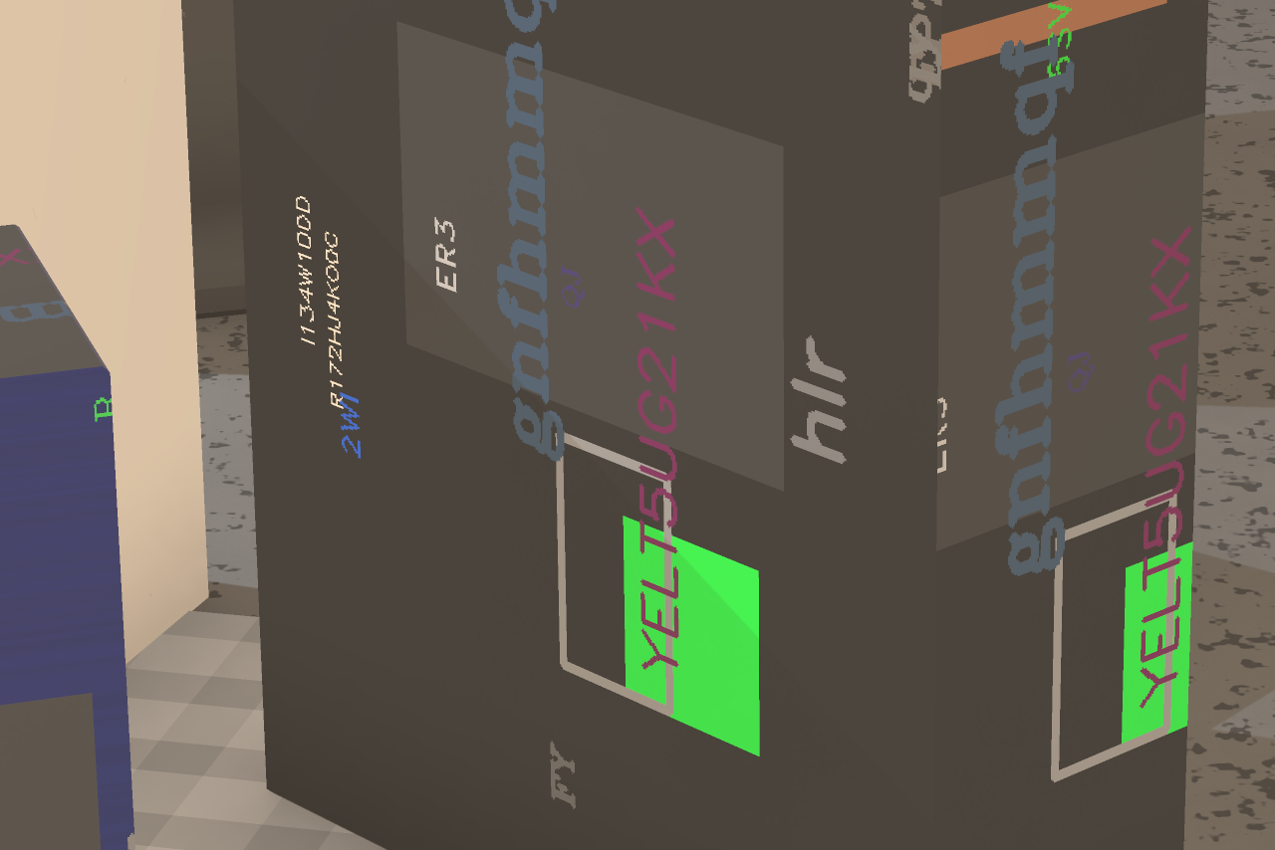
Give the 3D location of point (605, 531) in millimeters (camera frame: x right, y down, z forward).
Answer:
(-5, 18, 873)

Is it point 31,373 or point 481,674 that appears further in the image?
point 481,674

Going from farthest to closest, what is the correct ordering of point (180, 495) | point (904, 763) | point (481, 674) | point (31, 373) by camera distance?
point (180, 495), point (481, 674), point (904, 763), point (31, 373)

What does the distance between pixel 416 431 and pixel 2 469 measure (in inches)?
8.09

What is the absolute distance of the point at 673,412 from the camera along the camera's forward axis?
33.51 inches

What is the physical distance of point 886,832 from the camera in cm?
83.8

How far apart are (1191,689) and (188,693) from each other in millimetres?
197

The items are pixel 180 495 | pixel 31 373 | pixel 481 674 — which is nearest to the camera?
pixel 31 373

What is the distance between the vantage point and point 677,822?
0.878 metres

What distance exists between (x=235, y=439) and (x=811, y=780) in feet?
1.050

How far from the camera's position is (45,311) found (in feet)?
2.385

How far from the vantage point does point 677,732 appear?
87.2 cm

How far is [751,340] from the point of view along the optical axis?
0.832 m

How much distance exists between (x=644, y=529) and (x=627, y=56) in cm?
8.2

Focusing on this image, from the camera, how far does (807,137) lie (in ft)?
2.654

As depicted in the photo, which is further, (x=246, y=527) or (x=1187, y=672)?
(x=246, y=527)

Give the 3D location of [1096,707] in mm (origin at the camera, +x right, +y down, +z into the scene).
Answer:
(75, 46, 849)

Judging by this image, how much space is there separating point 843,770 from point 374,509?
0.120 meters

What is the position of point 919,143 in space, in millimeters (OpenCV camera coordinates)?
(43, -43, 790)

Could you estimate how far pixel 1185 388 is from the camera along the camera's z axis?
0.843 metres

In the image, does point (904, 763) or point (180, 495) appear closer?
point (904, 763)

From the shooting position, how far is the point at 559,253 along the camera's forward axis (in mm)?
863

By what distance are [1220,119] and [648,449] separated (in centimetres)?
51.6
